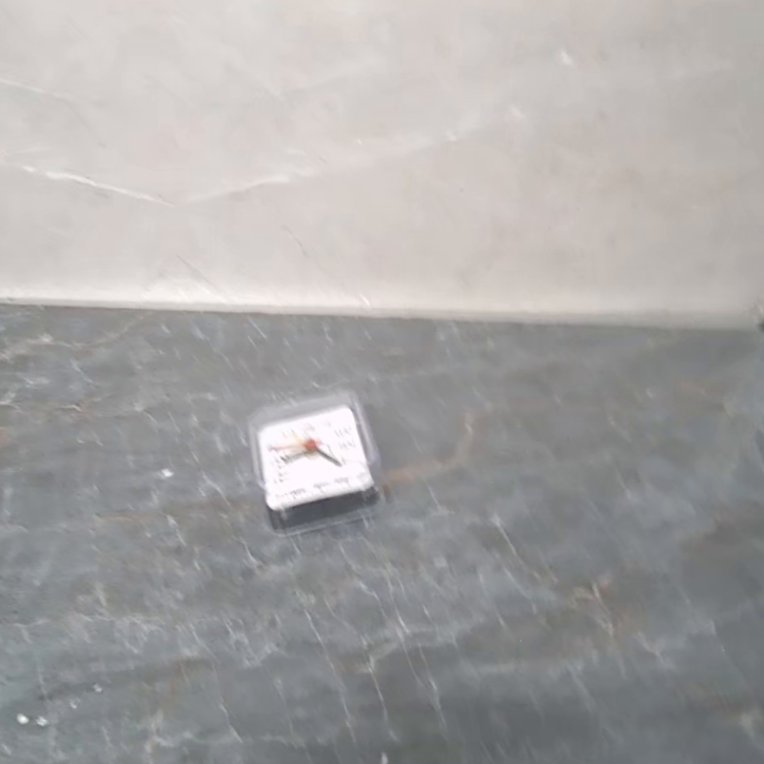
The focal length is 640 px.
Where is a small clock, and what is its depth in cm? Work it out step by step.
Location: (313, 446)
Edges: (258, 475), (373, 448)
Size in pixels = √((373 - 258)² + (475 - 448)²) = 118 px
Actual size ≈ 5.8 cm
Distance = focal length · actual size / size in pixels = 640 · 5.8 / 118 = 31.5 cm
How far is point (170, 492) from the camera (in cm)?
33.2
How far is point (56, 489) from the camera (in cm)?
33.4
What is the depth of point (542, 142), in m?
0.414
